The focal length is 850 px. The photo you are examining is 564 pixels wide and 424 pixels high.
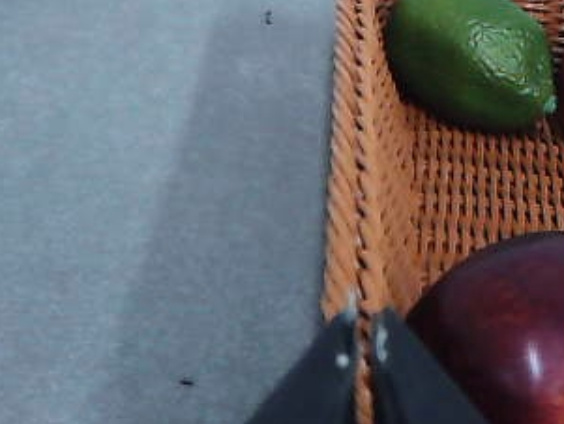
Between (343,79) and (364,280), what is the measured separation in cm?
10.0

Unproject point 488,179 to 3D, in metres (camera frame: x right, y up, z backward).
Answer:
(0.084, 0.013, -0.342)

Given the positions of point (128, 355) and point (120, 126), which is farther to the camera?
point (120, 126)

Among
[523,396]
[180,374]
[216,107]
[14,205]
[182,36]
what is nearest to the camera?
[523,396]

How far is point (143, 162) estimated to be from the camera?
13.76 inches

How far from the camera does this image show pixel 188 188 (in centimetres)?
33.8

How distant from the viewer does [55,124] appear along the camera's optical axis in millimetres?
365

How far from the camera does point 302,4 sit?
18.80 inches

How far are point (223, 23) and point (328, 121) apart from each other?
10.2 centimetres

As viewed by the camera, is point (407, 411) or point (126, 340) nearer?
point (407, 411)

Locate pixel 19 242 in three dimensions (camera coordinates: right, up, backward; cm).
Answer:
(-9.0, -1.0, -30.8)

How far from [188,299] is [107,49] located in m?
0.173

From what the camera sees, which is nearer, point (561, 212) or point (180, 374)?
point (180, 374)

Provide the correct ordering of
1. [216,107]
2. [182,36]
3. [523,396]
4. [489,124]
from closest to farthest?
[523,396], [489,124], [216,107], [182,36]

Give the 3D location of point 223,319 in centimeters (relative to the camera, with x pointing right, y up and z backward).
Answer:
(-1.9, -3.5, -28.7)

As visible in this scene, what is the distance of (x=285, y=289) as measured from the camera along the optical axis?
11.77 inches

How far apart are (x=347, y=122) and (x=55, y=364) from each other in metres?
0.114

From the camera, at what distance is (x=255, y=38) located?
441 millimetres

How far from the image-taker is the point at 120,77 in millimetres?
398

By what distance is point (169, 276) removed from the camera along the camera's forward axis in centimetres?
30.0

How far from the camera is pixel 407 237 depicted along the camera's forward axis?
0.285m

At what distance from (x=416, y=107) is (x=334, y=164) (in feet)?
0.445

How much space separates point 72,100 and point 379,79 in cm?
14.5
